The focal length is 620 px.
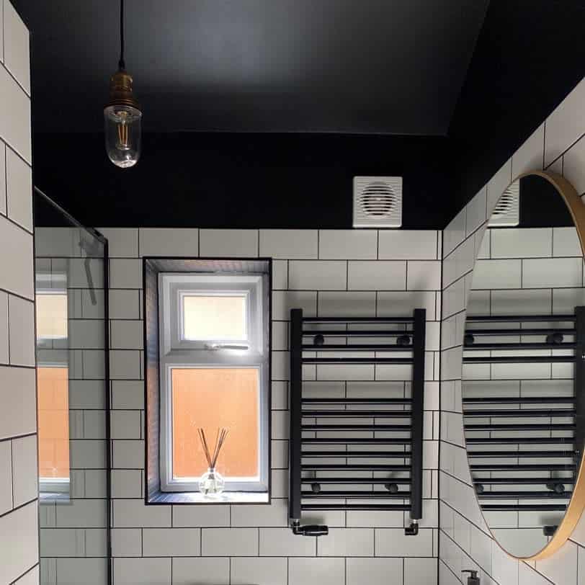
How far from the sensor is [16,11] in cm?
136

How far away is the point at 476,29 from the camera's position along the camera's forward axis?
194 cm

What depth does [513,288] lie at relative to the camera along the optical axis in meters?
1.46

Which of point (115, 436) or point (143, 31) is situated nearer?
point (143, 31)

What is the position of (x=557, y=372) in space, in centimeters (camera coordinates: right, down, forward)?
(53, 16, 124)

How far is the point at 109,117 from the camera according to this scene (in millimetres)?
1239

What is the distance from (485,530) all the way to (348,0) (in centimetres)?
160

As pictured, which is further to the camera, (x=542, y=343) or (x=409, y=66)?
(x=409, y=66)

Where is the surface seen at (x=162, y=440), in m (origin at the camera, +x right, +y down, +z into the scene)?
(-0.54, 0.61, 2.56)

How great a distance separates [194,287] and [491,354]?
138cm

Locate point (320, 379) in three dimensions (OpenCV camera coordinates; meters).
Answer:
(0.11, 0.33, 2.34)

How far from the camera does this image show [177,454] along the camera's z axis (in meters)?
2.59

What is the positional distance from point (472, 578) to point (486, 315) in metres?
0.79

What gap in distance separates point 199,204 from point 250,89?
1.51 ft

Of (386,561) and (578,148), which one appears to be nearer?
(578,148)

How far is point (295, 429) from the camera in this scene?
89.2 inches

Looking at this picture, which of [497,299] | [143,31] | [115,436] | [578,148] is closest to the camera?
[578,148]

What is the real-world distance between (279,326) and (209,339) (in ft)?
1.35

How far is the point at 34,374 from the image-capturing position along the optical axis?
1417mm

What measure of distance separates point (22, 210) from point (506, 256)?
1.13m

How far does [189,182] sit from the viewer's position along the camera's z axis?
2344mm

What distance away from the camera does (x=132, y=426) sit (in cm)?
233

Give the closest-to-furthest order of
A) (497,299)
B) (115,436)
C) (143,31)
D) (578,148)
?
(578,148)
(497,299)
(143,31)
(115,436)
